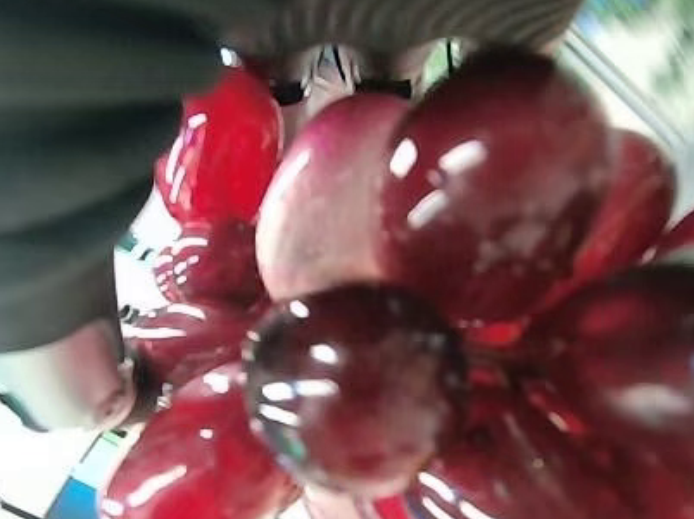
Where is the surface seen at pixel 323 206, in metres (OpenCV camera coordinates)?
(-0.004, -0.009, 0.100)

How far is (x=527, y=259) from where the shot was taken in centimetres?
7.4

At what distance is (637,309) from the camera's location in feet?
0.22

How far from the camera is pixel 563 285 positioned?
3.28 inches

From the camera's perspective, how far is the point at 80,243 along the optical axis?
65 mm

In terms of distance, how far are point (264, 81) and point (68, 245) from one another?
0.289ft

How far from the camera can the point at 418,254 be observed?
0.08m

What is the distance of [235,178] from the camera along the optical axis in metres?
0.14

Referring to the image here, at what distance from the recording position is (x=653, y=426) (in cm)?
6.5

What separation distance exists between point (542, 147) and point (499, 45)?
0.02 meters

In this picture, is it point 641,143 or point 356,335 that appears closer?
point 356,335

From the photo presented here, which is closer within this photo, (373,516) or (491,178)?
(491,178)

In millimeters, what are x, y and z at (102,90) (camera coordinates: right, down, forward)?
(-23, -16, 52)

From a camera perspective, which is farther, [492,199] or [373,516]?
[373,516]

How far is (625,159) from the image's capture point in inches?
3.77

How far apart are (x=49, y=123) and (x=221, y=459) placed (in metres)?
0.06

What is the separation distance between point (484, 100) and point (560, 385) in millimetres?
37

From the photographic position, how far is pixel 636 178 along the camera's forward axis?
9.5cm

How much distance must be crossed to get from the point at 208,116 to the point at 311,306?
0.07 meters

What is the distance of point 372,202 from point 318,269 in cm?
1.8

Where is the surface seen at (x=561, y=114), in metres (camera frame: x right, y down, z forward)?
(0.026, -0.017, 0.072)
